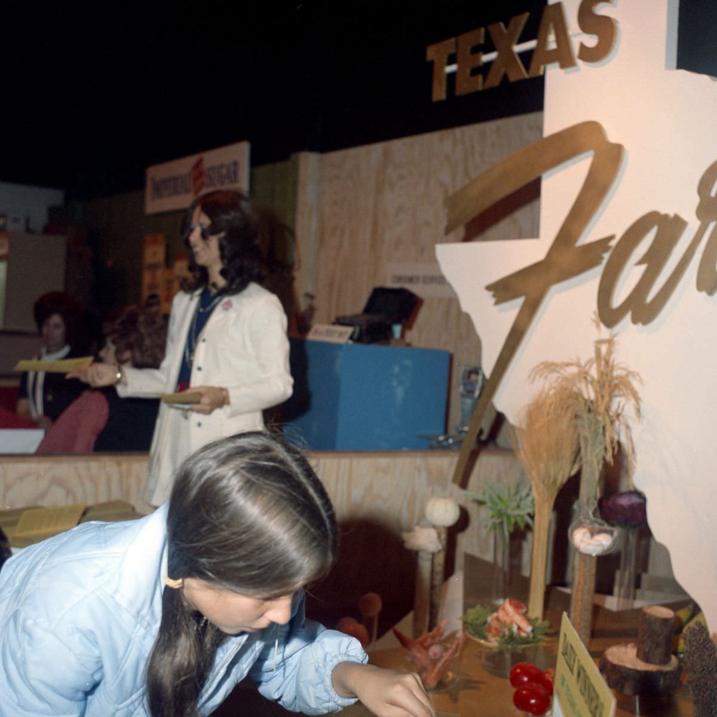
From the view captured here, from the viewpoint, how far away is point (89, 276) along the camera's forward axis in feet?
27.3

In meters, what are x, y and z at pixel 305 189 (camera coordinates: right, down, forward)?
(-0.32, -1.00, 5.00)

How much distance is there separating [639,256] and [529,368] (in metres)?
0.51

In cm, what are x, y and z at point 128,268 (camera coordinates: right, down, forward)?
(-212, -83, 781)

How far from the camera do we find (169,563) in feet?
3.60

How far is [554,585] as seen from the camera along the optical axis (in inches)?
110

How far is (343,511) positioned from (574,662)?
5.88 ft

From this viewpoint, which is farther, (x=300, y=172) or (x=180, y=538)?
(x=300, y=172)

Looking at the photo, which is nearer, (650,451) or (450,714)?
(450,714)

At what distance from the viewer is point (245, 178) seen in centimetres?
534

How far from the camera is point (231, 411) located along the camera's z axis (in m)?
2.60

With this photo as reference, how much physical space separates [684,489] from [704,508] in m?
0.07

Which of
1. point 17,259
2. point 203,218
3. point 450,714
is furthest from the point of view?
point 17,259

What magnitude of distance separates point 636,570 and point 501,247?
1286 mm

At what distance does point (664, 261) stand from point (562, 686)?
150 centimetres

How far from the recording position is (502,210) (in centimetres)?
366

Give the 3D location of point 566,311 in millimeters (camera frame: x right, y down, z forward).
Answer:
(651, -147, 2645)

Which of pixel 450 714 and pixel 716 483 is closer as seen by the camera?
pixel 450 714

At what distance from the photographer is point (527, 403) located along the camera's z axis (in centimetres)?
274

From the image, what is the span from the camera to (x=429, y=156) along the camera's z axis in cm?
414

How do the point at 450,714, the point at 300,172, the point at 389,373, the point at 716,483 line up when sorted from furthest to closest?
the point at 300,172 > the point at 389,373 > the point at 716,483 > the point at 450,714

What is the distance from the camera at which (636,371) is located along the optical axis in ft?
8.05

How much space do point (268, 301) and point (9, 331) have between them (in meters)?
5.38
